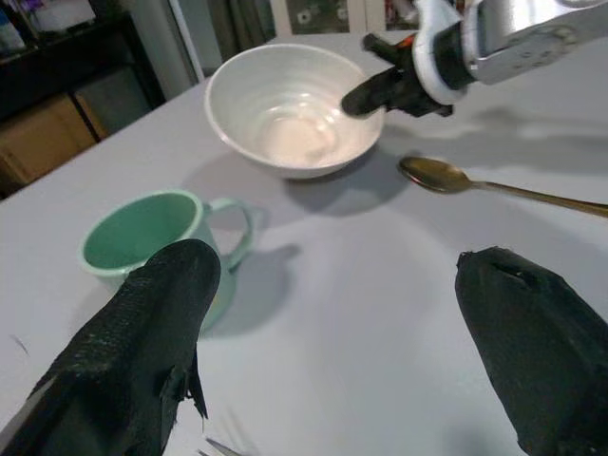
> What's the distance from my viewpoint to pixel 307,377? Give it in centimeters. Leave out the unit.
24.3
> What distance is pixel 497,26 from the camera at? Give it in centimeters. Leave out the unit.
25.7
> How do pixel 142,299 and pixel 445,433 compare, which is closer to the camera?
pixel 142,299
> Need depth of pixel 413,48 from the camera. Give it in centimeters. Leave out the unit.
30.6
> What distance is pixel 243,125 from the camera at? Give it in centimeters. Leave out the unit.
39.9
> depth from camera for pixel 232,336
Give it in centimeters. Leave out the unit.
27.8
